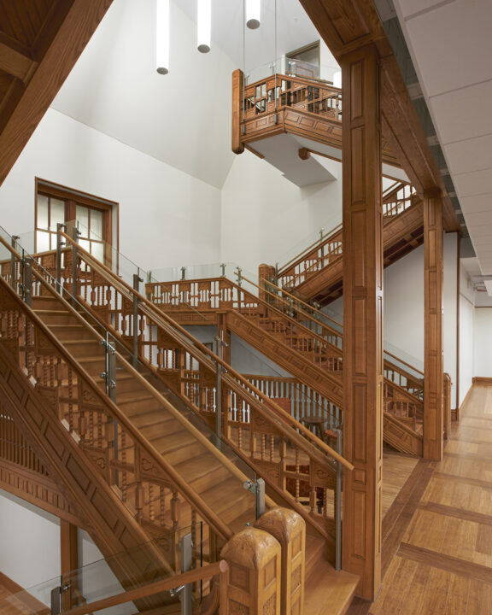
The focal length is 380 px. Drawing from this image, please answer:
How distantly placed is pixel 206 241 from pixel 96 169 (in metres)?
3.92

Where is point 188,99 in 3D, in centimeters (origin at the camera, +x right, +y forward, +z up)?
(-146, 955, 526)

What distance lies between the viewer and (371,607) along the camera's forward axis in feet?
8.96

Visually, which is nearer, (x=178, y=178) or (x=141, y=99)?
(x=141, y=99)

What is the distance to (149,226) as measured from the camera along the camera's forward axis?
9727 mm

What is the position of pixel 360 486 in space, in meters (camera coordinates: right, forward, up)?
(0.87, 2.87, -1.36)

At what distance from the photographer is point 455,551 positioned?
3387 millimetres

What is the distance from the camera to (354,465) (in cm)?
292

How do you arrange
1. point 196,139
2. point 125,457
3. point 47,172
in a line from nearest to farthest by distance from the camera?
point 125,457 → point 47,172 → point 196,139

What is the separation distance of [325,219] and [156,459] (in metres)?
9.03

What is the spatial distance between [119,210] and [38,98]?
26.8ft

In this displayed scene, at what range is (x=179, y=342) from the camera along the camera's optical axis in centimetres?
422

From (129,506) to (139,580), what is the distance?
3.72ft

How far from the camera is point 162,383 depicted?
4.41m

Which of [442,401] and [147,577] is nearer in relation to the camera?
[147,577]

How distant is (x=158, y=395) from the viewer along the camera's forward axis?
3.69 meters

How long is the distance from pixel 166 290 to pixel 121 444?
330 centimetres

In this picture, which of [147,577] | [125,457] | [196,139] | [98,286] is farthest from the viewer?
[196,139]

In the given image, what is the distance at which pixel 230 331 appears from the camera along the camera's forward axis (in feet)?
24.3

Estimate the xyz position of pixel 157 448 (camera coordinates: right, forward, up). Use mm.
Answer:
(-766, 3273, -1225)

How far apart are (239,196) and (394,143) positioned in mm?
8286

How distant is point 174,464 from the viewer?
10.2 ft

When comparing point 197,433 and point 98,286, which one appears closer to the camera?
point 197,433
